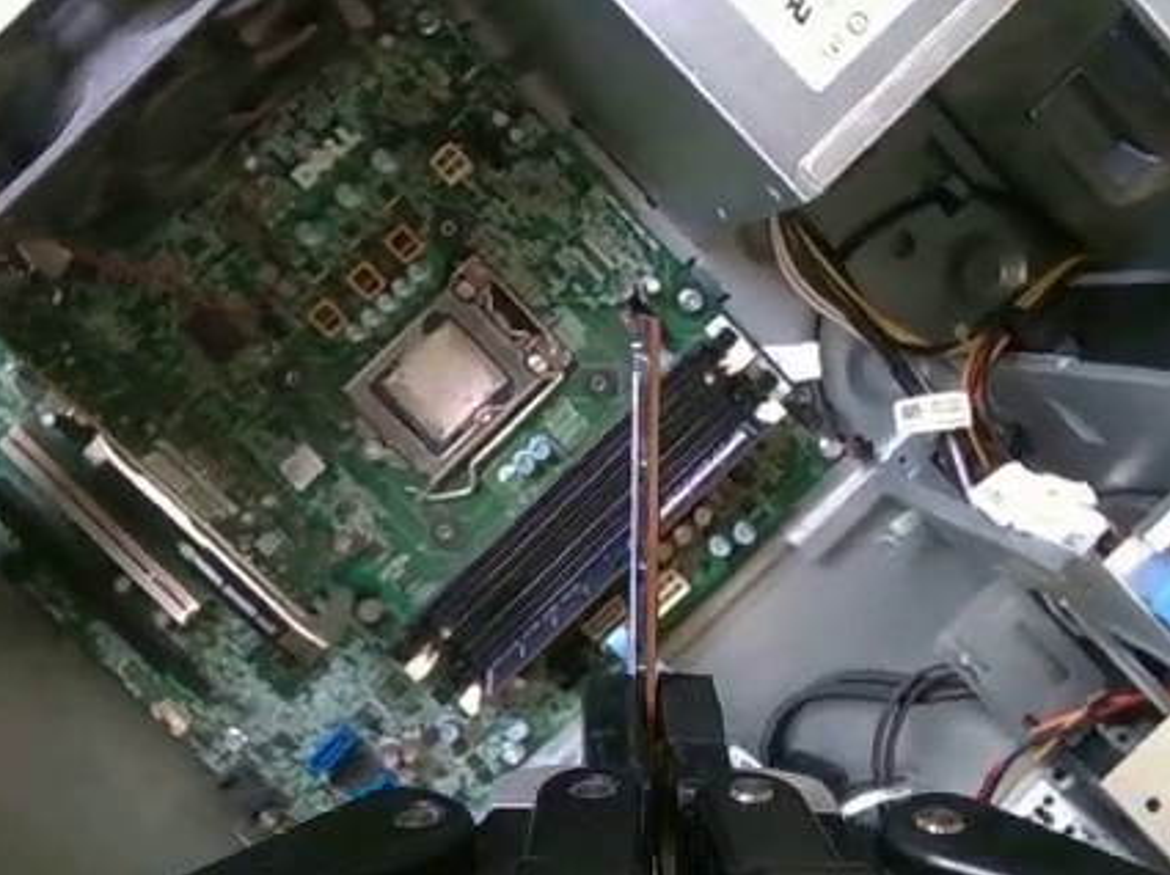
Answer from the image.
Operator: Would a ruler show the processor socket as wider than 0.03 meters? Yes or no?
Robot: Yes.
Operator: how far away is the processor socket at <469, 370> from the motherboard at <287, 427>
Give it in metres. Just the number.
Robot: 0.067
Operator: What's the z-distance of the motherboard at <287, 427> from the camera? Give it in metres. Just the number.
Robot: 0.379
